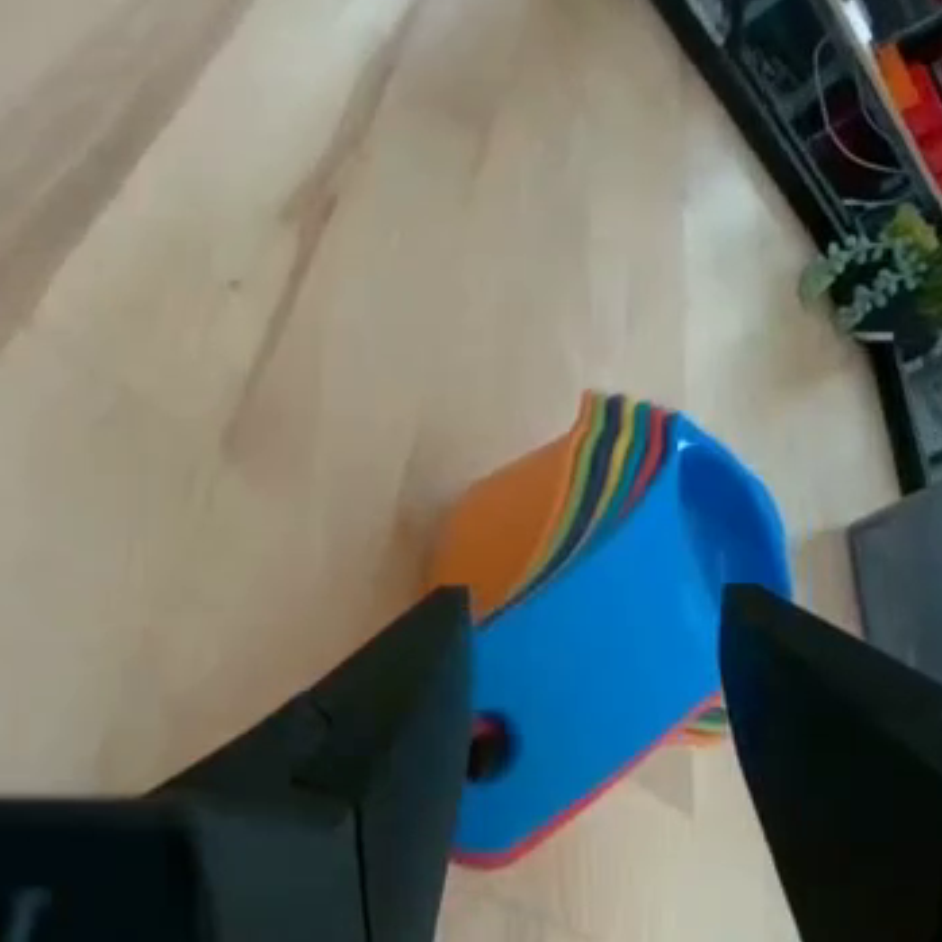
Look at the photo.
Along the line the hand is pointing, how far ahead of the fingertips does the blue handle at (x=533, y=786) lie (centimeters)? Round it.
1
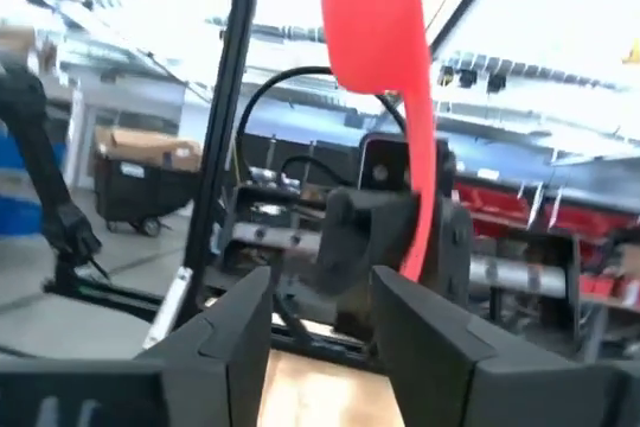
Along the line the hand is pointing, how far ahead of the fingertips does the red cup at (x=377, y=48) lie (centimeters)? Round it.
5
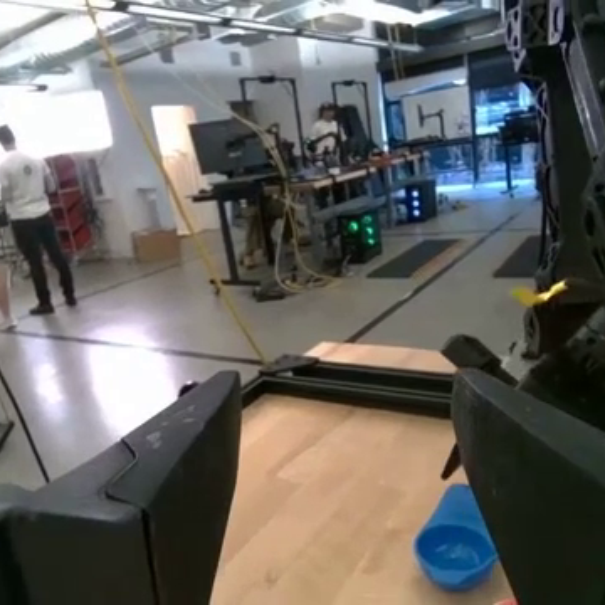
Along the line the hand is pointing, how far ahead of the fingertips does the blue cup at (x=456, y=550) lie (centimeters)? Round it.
21
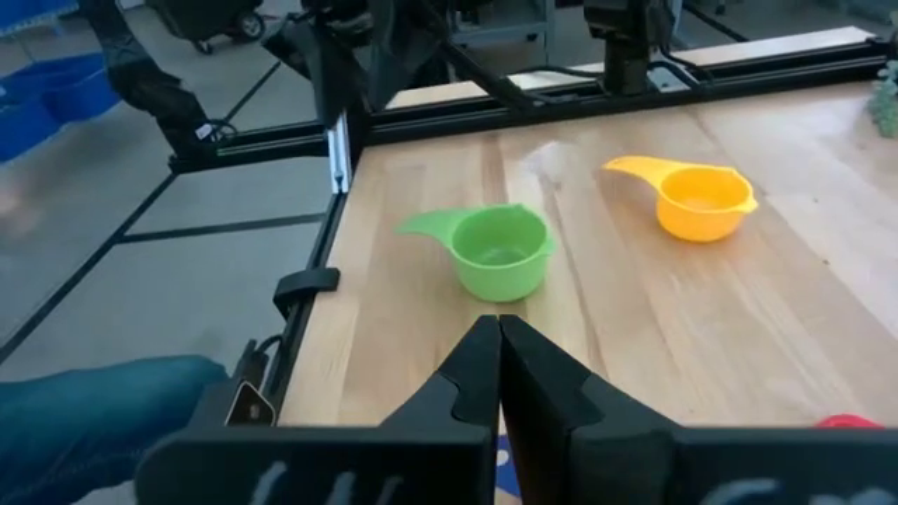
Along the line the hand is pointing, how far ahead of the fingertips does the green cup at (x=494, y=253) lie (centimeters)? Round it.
27
